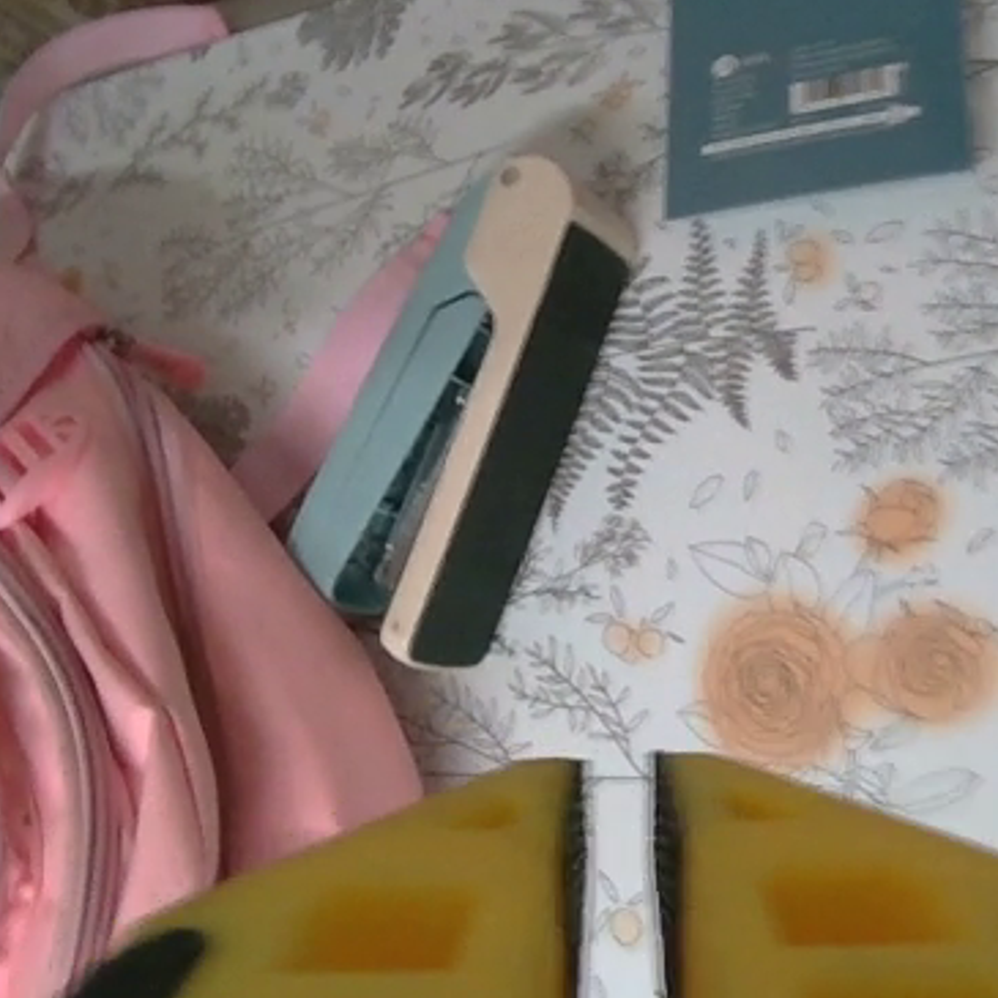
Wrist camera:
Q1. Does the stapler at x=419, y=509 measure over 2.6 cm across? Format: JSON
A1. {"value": true}

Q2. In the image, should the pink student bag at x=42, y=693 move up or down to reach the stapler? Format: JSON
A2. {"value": "up"}

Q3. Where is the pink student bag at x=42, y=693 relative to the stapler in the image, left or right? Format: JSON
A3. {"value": "left"}

